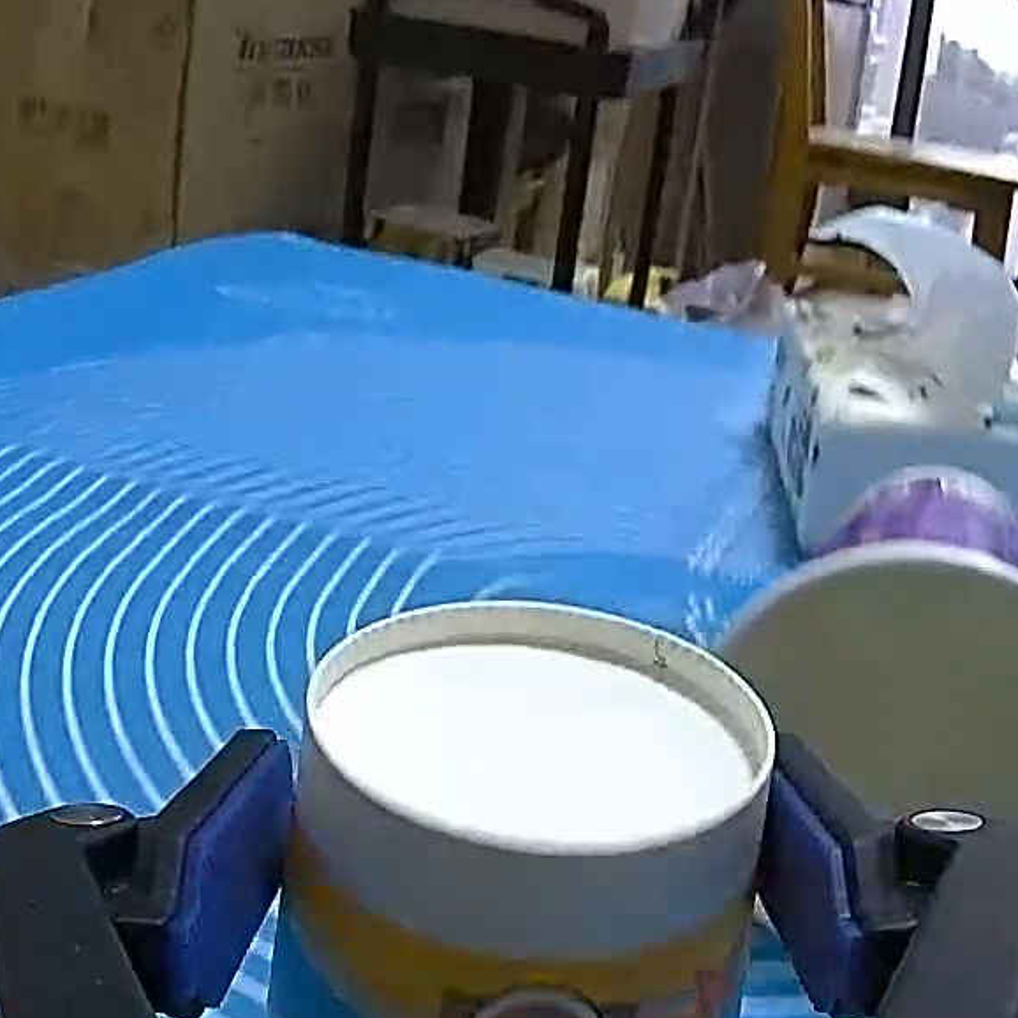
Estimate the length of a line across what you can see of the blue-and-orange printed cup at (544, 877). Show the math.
True size ~ 4.3 cm
Edges: (291, 845), (748, 904)
Size in pixels = sqrt((748 - 291)**2 + (904 - 845)**2) = 461 px
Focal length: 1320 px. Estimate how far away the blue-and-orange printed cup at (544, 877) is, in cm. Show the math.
Depth = focal length * true size / size in pixels = 1320 * 4.3 / 461 = 12.3 cm
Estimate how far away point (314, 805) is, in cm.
11.9
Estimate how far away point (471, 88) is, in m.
1.201
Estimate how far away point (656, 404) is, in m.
0.515
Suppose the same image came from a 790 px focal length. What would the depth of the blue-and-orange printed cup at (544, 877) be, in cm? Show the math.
Depth = focal length * true size / size in pixels = 790 * 4.3 / 461 = 7.4 cm
